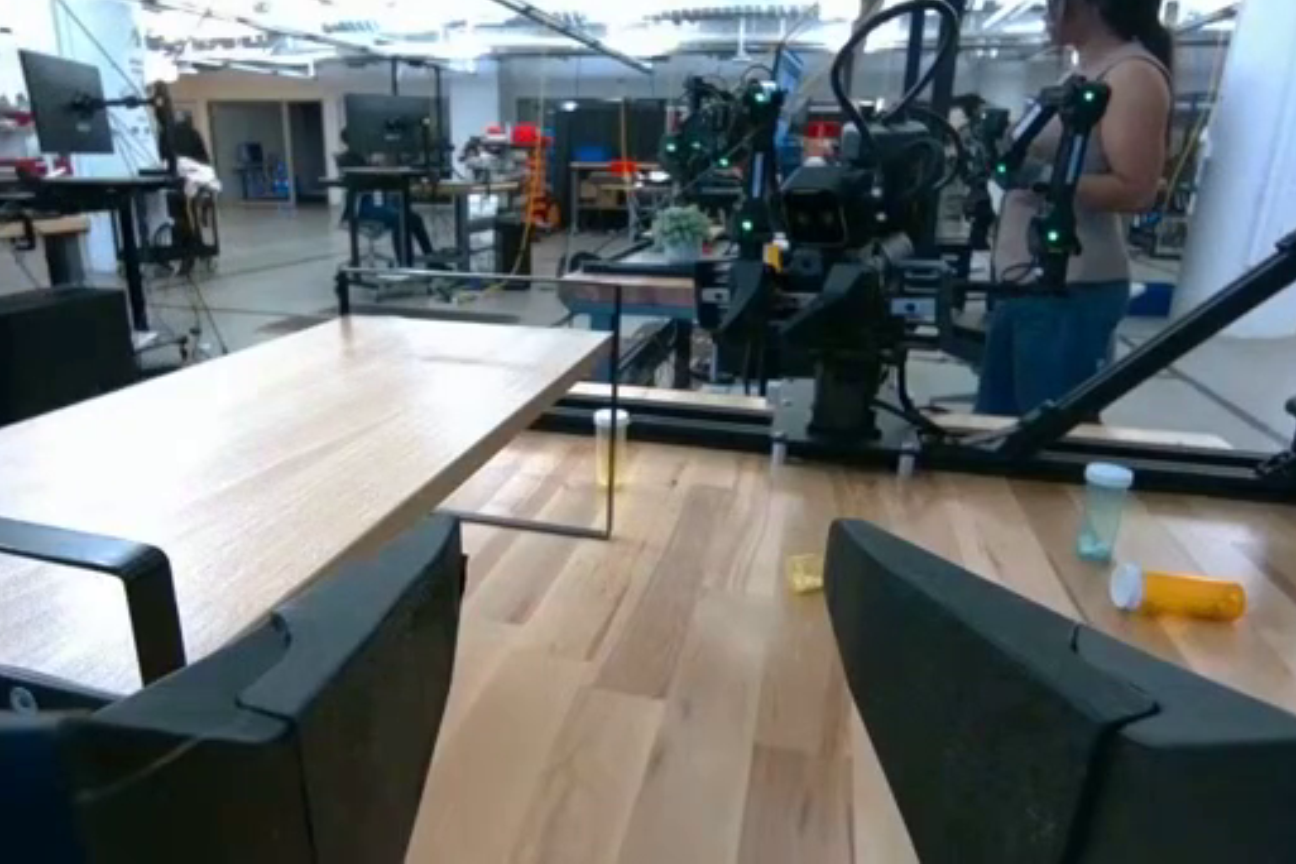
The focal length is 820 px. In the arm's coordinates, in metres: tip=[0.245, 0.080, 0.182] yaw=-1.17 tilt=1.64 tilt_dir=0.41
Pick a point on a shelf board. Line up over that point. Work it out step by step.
Shelf board: pixel (205, 461)
Where the gripper would land: below the picture
Gap right in the picture ≈ -0.145 m
Gap up in the picture ≈ 0.170 m
Picture right, in the arm's axes = (cos(yaw), sin(yaw)) = (cos(-1.17), sin(-1.17)) = (0.390, -0.921)
Picture up, in the arm's axes = (-sin(yaw), cos(yaw)) = (0.921, 0.390)
Move = gap right × picture right + gap up × picture up = -0.145 × (0.390, -0.921) + 0.170 × (0.921, 0.390) = (0.100, 0.200) m
New position = tip + move = (0.245, 0.080) + (0.100, 0.200) = (0.345, 0.280) m
Distance to move = √(0.100² + 0.200²) = 0.224 m
Lined up to begin with (within 0.02 m)? 0.224 ≥ 0.02, so no
